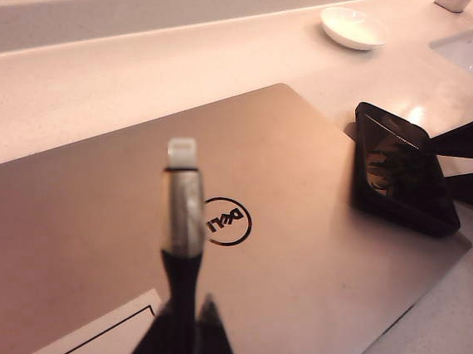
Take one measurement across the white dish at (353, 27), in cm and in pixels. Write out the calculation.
Actual size ≈ 9.7 cm
Opposite edges: (321, 21), (383, 37)
Size in the image = √((383 - 321)² + (37 - 21)²) = 64 px
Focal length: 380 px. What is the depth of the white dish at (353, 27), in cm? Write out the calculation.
Distance from the camera = focal length · actual size / size in the image = 380 · 9.7 / 64 = 57.6 cm
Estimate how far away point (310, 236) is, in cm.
26.7
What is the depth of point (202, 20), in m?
0.49
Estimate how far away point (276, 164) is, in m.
0.31
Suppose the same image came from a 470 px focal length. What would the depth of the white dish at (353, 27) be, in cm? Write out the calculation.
Distance from the camera = focal length · actual size / size in the image = 470 · 9.7 / 64 = 71.2 cm
